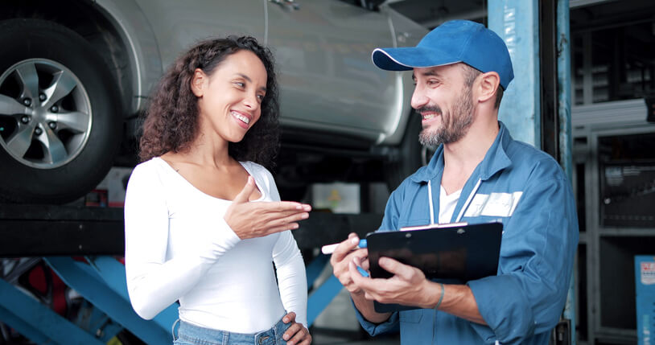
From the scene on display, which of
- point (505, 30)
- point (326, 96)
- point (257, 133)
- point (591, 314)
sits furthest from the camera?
point (591, 314)

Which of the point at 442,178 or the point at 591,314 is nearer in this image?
the point at 442,178

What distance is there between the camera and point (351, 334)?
7312 mm

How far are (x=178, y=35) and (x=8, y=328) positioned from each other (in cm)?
348

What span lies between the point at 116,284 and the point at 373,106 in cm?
218

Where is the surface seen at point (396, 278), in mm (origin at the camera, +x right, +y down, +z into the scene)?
(136, 210, 1226)

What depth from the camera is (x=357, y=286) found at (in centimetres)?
128

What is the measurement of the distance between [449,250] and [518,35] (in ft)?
4.75

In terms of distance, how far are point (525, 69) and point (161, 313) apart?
173 centimetres

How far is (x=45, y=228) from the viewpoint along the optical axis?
6.98 ft

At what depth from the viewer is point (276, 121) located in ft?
6.90

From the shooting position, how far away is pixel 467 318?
1284mm

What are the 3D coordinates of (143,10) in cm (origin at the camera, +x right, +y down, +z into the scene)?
(-85, -75, 288)

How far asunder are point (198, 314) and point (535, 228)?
2.81 ft

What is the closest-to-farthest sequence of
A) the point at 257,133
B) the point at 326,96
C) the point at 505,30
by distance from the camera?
the point at 257,133 < the point at 505,30 < the point at 326,96

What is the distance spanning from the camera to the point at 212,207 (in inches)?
62.9

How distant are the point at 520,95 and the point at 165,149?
4.58ft

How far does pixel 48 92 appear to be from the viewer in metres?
2.42

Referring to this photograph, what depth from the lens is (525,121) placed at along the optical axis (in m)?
2.39

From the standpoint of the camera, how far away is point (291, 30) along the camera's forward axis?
3424 millimetres

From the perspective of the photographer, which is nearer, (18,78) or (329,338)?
(18,78)

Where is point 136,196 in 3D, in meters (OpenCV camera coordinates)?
(-0.47, 0.06, 1.53)

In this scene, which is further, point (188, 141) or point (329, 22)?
point (329, 22)
